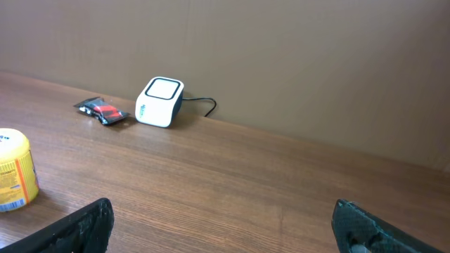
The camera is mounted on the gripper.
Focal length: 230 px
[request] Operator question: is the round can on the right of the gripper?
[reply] No.
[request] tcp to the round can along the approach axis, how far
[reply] 6 inches.
